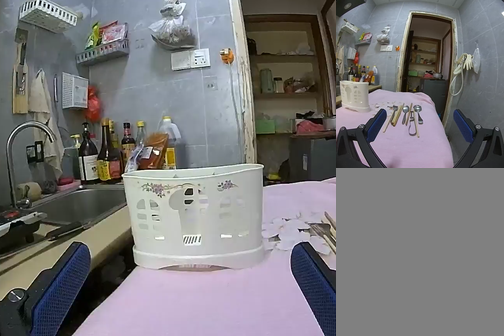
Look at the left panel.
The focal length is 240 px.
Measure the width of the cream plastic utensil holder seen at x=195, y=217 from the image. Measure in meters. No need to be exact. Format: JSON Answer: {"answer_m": 0.17}
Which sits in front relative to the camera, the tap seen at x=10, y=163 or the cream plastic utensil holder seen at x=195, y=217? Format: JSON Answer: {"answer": "cream plastic utensil holder"}
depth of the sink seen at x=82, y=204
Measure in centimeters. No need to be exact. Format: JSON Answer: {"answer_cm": 85}
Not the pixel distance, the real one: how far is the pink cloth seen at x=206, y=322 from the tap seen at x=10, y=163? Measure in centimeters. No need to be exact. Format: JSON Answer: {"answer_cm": 65}
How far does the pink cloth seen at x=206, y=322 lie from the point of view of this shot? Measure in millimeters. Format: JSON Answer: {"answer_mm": 195}
